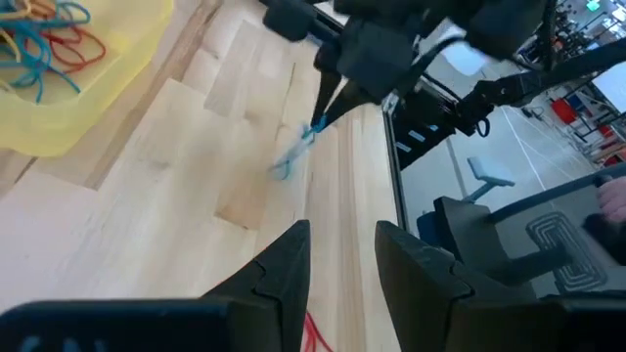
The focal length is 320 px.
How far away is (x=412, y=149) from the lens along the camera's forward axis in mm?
763

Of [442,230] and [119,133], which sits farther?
[442,230]

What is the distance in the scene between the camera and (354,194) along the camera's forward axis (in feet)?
1.316

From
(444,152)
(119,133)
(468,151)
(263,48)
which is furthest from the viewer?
(468,151)

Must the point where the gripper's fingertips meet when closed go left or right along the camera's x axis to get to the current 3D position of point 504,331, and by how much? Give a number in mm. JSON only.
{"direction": "right", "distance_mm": 17}

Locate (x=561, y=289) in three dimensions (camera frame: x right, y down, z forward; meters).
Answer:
(0.928, 0.419, 1.181)

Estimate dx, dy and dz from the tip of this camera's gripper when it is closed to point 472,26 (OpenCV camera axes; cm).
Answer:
(10.1, -12.7, 11.3)

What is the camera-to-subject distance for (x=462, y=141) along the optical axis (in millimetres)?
2997

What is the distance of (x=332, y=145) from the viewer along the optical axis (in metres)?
0.430

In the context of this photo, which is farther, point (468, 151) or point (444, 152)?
point (468, 151)

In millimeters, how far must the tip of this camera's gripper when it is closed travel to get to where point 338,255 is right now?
232

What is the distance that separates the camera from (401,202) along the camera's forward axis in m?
0.447

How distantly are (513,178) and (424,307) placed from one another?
1.437m

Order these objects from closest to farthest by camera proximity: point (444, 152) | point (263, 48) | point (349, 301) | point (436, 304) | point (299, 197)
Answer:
point (436, 304), point (349, 301), point (299, 197), point (263, 48), point (444, 152)

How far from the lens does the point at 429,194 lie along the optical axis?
7.082ft

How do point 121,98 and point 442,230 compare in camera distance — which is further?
point 442,230

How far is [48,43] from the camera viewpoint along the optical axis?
0.895ft

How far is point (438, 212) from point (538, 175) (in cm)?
326.4

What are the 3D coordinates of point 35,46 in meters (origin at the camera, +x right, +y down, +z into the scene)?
(-0.236, -0.112, 0.264)

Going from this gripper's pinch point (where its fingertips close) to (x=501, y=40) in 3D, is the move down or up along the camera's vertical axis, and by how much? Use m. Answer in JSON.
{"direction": "up", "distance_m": 0.116}

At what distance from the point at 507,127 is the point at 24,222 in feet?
15.483

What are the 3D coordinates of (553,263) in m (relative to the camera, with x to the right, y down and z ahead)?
(0.922, 0.329, 1.217)

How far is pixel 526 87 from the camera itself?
620 mm

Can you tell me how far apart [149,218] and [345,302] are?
19.1 cm

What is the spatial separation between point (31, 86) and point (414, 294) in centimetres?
31.9

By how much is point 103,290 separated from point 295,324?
19.2cm

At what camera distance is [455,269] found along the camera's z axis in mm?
70
